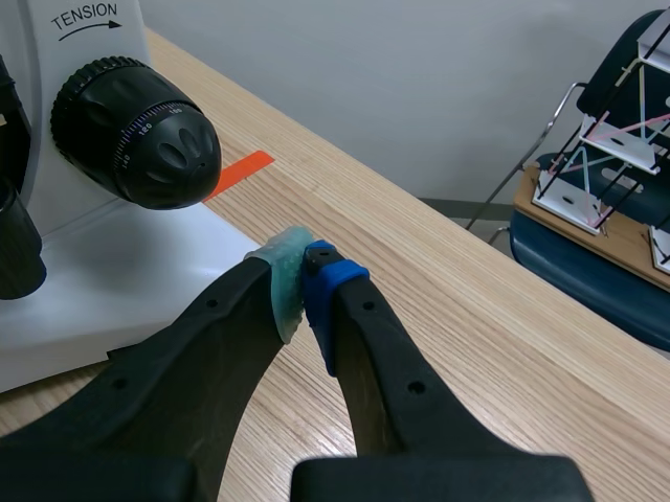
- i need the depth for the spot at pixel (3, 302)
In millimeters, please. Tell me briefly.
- From the viewpoint of this photo, the spot at pixel (3, 302) is 180 millimeters away.
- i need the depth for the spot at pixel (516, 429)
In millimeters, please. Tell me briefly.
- From the viewpoint of this photo, the spot at pixel (516, 429) is 265 millimeters away.
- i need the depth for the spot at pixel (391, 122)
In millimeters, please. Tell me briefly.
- From the viewpoint of this photo, the spot at pixel (391, 122) is 1203 millimeters away.
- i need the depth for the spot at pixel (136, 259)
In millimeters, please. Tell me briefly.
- From the viewpoint of this photo, the spot at pixel (136, 259) is 216 millimeters away.
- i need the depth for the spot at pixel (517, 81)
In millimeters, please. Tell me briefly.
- From the viewpoint of this photo, the spot at pixel (517, 81) is 1064 millimeters away.
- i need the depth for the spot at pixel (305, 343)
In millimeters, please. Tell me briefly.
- From the viewpoint of this photo, the spot at pixel (305, 343) is 270 millimeters away.
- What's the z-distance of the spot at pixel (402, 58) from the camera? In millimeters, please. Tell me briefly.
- Measured from the camera, the spot at pixel (402, 58) is 1065 millimeters away.
